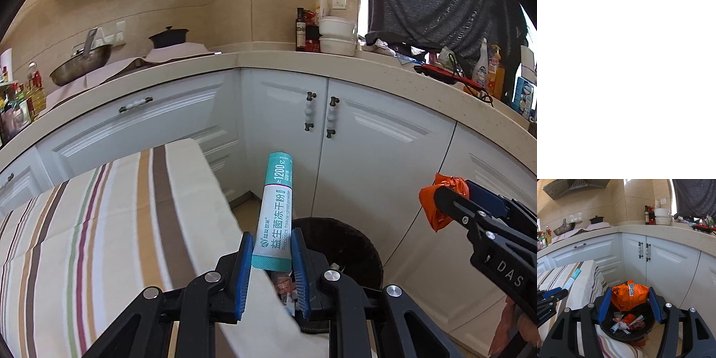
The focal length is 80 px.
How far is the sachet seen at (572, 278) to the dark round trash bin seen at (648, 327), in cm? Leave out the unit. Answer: 35.6
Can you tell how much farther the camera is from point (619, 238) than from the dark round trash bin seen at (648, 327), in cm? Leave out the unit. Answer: 52.7
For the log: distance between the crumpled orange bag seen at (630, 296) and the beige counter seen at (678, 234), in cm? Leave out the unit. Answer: 29.9
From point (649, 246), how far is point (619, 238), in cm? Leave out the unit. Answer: 43.0
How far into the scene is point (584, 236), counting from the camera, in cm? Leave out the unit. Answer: 66.0
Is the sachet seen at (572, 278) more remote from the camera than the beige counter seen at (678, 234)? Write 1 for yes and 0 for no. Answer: 0
